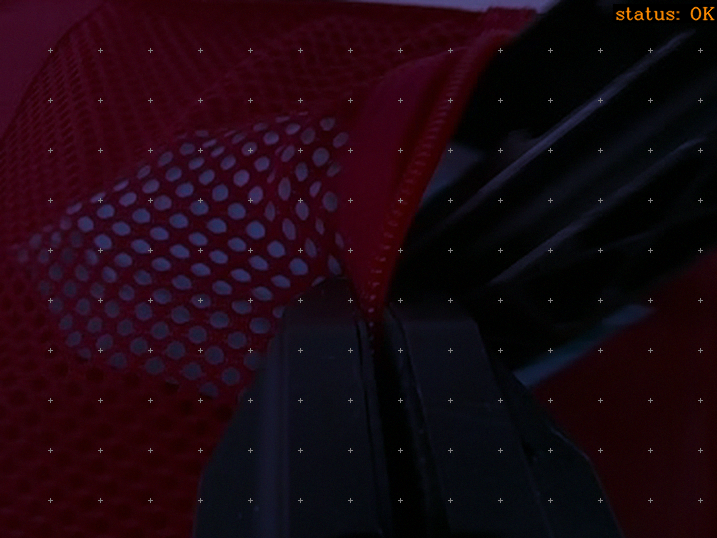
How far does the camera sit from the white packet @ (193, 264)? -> 126 millimetres
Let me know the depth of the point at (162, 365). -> 121 millimetres
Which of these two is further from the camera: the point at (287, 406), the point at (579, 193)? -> the point at (579, 193)
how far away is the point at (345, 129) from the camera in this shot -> 125 millimetres
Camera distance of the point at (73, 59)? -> 200 millimetres
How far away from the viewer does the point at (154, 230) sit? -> 129 millimetres
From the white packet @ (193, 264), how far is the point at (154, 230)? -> 10 millimetres
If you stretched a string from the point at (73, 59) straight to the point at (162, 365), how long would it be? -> 117 millimetres
